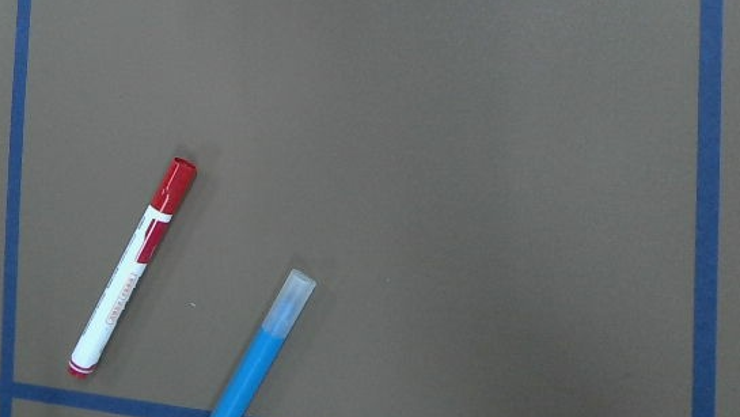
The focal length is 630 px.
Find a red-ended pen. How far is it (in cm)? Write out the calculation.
Location: (177, 179)
Edges: (74, 375), (187, 161)
Size in pixels = sqrt((187 - 74)^2 + (375 - 161)^2) = 242 px
True size: about 14.4 cm
Depth = focal length * true size / size in pixels = 630 * 14.4 / 242 = 37.5 cm
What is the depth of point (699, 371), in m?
0.302
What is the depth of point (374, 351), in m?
0.341
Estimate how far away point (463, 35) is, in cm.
33.8
